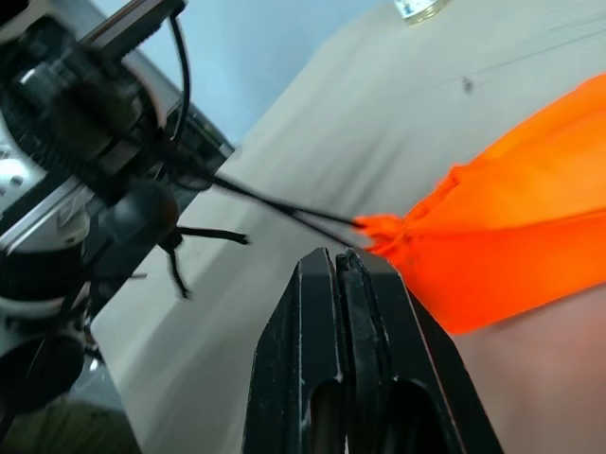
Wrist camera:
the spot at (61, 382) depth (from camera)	11.4 inches
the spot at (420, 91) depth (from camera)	14.0 inches
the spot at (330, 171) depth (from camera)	14.6 inches
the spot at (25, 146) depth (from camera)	5.4 inches
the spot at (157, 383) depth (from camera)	13.2 inches
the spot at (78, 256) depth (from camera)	10.4 inches
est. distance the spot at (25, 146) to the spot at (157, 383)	10.4 inches
